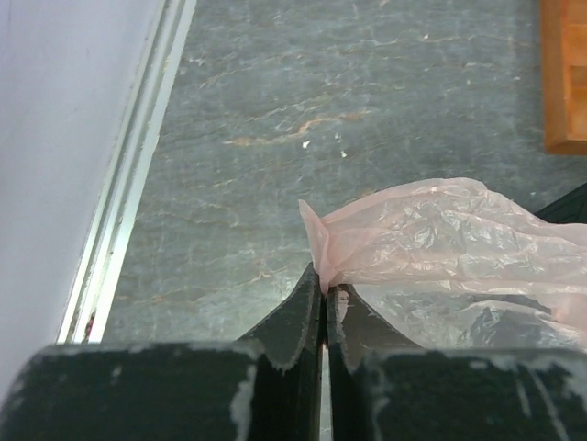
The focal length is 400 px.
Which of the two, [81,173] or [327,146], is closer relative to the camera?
[327,146]

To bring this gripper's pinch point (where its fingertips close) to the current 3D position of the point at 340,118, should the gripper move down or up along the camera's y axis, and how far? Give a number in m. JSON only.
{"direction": "up", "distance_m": 0.143}

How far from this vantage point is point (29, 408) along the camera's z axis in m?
0.033

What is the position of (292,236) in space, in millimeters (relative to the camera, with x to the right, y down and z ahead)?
(-1, 19, 461)

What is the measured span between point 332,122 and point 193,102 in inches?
6.96

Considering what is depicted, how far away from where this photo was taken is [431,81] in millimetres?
472

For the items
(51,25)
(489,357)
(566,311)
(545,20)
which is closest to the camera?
(489,357)

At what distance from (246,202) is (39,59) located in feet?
0.820

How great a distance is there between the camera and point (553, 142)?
42.1 centimetres

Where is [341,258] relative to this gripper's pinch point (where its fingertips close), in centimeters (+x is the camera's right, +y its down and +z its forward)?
(0.8, -0.4, 1.1)

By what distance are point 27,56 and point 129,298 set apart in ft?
0.875

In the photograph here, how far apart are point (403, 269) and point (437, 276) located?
16 mm

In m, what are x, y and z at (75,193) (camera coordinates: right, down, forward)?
(-0.262, -0.033, 0.503)

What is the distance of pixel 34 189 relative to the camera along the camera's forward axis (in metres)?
0.446

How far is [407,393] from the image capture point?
0.030 meters

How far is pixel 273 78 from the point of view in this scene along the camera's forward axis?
0.499 m

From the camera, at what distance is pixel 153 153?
0.502 meters

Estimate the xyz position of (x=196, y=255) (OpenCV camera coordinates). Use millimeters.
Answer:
(-111, 41, 472)

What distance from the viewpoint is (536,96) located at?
45.1cm

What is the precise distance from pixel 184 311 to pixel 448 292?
1.178 feet

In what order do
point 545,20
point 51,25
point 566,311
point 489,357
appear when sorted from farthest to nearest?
1. point 545,20
2. point 51,25
3. point 566,311
4. point 489,357

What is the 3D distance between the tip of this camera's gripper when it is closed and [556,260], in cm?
10.3

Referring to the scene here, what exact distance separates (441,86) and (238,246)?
31.2 centimetres

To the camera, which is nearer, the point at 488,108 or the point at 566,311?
the point at 566,311

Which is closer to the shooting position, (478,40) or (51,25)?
(51,25)

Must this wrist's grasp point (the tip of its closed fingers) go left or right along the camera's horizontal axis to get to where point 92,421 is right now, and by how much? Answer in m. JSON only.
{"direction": "left", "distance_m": 0.027}

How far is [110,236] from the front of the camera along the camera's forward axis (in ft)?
1.629
